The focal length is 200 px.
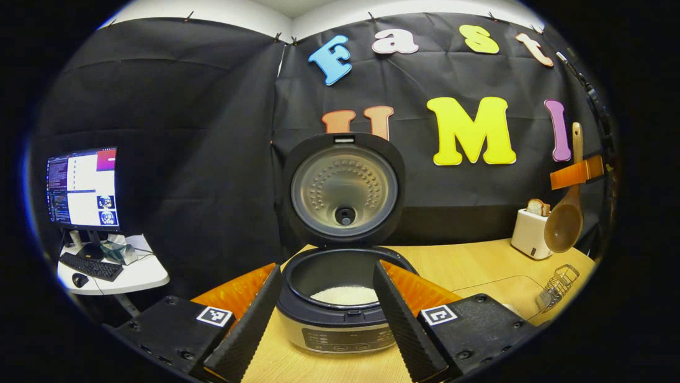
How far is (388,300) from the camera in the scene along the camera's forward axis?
103 millimetres

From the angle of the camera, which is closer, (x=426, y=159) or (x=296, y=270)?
(x=296, y=270)

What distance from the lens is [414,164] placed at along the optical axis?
692 mm

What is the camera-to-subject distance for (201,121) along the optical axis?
2.032 ft

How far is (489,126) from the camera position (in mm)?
521

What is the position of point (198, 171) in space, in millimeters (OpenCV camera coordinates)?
(-581, -89, 650)

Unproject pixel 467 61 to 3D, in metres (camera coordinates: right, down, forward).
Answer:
(0.536, -0.587, 0.496)

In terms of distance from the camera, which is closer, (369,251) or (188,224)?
(369,251)

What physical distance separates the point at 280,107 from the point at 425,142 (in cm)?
75.1

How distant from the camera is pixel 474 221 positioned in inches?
23.87

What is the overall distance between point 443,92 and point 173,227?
48.57 inches

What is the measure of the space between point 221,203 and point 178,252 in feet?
1.098

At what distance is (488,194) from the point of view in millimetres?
562

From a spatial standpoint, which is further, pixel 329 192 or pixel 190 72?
pixel 190 72

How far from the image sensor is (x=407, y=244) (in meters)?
0.736

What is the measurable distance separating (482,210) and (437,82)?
0.580 metres

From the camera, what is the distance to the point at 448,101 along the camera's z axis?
58.5cm
